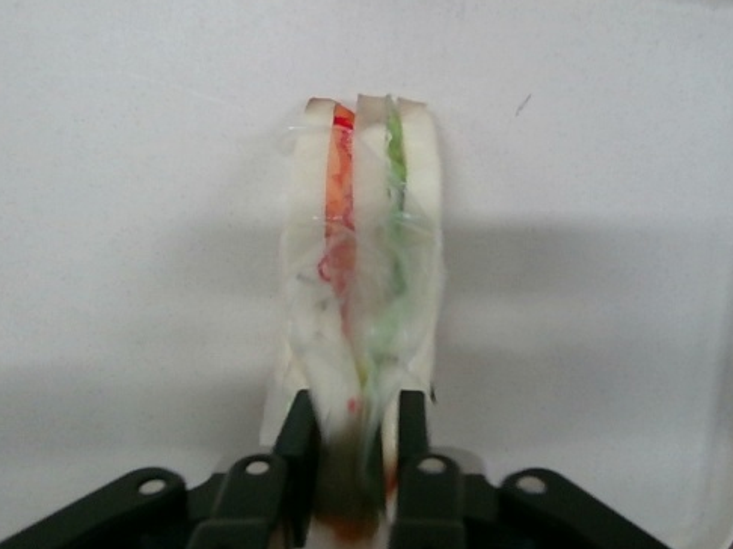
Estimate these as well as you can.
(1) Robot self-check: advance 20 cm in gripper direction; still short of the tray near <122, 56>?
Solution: no
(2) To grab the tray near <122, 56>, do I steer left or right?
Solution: left
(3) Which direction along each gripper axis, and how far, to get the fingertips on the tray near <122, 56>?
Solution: left: 9.2 cm / up: 10.8 cm / forward: 7.0 cm
